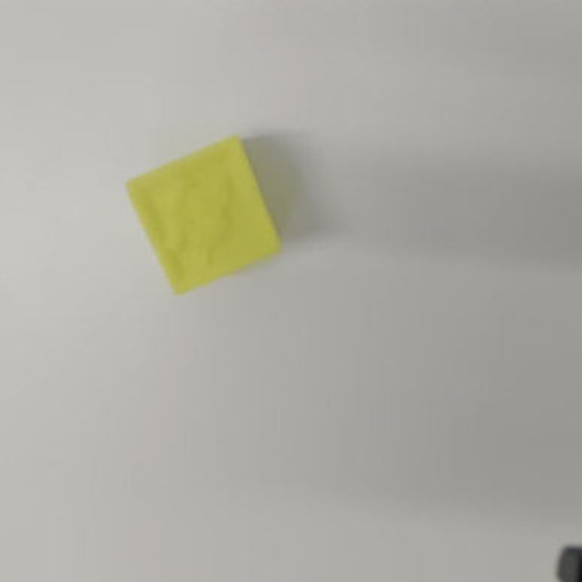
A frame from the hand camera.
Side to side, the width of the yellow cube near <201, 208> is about 5.3 centimetres.
